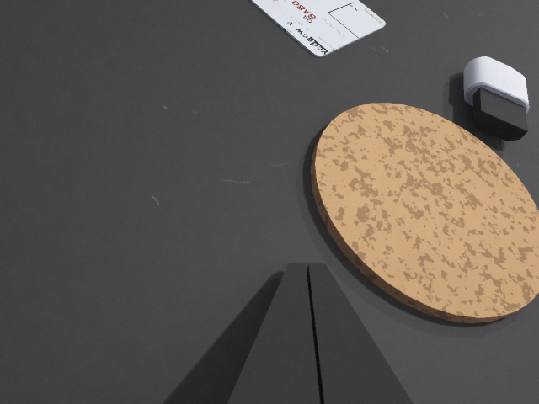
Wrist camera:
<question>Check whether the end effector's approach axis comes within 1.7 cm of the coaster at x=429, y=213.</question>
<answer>No.</answer>
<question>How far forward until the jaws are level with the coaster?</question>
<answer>3.0 cm.</answer>
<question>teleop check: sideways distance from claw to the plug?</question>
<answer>8.1 cm right.</answer>
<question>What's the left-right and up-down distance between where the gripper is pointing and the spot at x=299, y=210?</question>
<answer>0.1 cm left, then 0.8 cm up.</answer>
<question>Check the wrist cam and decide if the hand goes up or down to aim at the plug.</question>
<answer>Up.</answer>
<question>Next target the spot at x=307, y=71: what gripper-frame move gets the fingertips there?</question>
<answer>0.3 cm right, then 3.9 cm up, then 8.0 cm forward.</answer>
